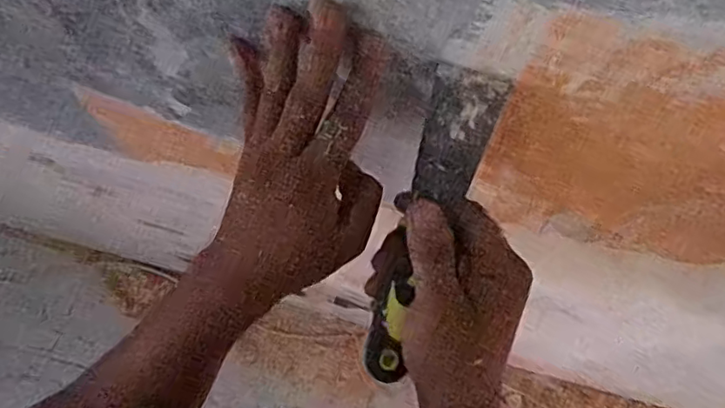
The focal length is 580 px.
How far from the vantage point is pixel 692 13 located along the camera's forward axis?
22.3 centimetres

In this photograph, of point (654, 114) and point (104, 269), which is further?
point (104, 269)

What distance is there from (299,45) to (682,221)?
0.959 feet

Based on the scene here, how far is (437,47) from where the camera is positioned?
283 mm

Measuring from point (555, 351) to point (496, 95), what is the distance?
4.345ft

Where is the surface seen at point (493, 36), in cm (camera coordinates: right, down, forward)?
(6.0, -7.7, 26.6)

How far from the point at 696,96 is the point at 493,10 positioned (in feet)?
0.350

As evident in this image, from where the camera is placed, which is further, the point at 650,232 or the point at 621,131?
the point at 650,232

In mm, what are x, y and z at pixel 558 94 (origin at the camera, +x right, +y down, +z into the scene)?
(101, -56, 298)

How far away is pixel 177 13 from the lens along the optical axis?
0.320 m

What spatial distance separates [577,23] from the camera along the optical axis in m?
0.244

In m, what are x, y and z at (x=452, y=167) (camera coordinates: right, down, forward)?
(0.050, -0.020, 0.321)

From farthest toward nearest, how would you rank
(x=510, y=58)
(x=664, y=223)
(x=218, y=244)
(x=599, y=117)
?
(x=664, y=223), (x=218, y=244), (x=599, y=117), (x=510, y=58)

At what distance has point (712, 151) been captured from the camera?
309 millimetres

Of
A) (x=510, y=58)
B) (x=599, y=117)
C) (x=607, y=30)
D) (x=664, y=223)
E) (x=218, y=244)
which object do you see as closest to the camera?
(x=607, y=30)

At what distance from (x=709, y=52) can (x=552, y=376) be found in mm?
1303

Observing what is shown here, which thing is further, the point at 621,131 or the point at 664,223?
the point at 664,223

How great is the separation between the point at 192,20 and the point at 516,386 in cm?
130.5

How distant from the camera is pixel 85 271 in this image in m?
0.793

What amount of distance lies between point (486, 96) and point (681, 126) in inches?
3.97

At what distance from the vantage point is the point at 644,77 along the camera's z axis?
0.267 meters

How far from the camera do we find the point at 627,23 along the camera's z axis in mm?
236

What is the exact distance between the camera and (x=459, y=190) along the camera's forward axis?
325 millimetres
